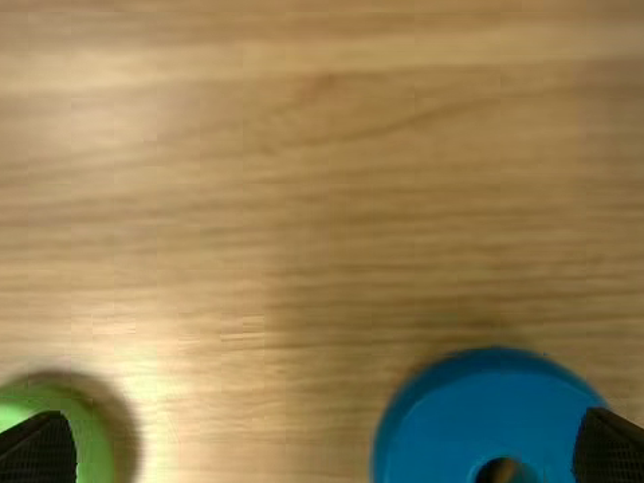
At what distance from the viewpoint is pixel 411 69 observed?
0.500 feet

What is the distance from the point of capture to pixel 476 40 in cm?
15.1

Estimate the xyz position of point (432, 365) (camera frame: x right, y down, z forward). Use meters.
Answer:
(0.030, 0.034, 0.143)

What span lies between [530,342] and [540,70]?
7.8cm

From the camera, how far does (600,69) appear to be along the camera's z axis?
149 mm

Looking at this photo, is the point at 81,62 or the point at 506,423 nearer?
the point at 506,423

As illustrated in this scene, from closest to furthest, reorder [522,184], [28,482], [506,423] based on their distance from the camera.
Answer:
[28,482] → [506,423] → [522,184]

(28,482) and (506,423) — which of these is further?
(506,423)

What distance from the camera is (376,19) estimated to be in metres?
0.153

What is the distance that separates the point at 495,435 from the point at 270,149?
0.099 metres

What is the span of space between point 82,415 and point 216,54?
0.114m

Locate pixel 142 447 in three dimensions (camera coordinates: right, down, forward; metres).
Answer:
(-0.054, 0.062, 0.155)

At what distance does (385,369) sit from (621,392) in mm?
67

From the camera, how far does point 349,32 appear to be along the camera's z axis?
154 mm

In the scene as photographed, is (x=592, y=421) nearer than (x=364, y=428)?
Yes

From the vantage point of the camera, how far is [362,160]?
153mm

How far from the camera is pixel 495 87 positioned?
15.1cm

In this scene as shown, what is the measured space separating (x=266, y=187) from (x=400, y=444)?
0.080 m

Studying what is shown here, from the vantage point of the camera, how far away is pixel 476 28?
15.1 cm

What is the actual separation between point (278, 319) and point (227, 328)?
1.5cm

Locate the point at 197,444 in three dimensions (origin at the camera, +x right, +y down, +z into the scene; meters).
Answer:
(-0.037, 0.061, 0.154)

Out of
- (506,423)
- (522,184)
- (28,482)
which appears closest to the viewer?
(28,482)

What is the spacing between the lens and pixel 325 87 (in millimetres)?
154
